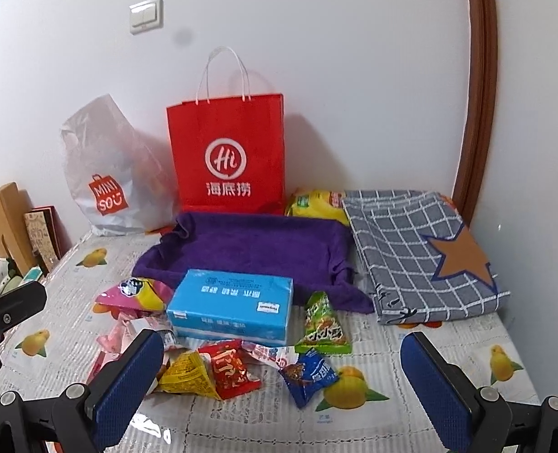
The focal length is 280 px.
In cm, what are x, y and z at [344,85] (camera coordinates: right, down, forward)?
(14.5, -32.0, 56.2)

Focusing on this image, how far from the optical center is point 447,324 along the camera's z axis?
353mm

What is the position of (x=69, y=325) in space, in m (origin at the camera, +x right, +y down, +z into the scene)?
(-0.352, 0.155, 0.347)

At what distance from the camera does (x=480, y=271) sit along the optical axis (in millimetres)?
399

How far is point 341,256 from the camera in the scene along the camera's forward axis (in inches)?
17.64

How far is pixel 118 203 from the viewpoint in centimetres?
53.9

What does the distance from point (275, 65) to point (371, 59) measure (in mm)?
216

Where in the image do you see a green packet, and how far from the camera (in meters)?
(322, 327), 0.323 meters

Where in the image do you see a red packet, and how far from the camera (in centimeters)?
[232,368], 28.5 centimeters

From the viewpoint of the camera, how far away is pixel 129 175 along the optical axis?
51.0 cm

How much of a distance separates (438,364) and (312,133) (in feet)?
1.990

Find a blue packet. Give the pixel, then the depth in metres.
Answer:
[311, 375], 0.284 metres

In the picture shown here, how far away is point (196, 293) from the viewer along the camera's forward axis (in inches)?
13.63

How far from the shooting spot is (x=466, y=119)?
1.833ft

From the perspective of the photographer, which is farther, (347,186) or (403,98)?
(347,186)

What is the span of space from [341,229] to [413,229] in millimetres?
156

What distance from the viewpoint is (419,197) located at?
0.572m

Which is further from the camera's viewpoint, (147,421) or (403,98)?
(403,98)

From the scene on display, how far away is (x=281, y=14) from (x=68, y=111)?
62.5 centimetres

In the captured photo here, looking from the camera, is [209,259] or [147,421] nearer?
[147,421]
